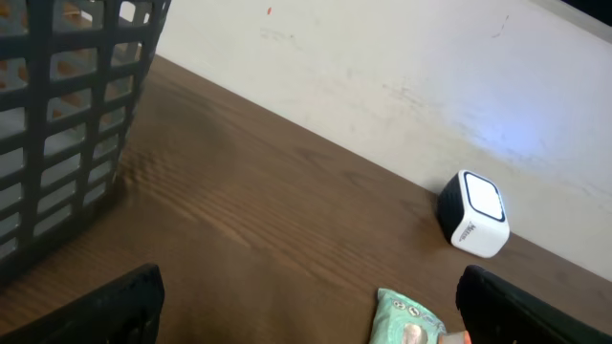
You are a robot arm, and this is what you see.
[request] right shift needed to reach the green pouch?
A. No
B. Yes
[reply] B
[request] Robot self-check: advance 260 mm in gripper direction; still short of the green pouch?
A. Yes
B. No
[reply] B
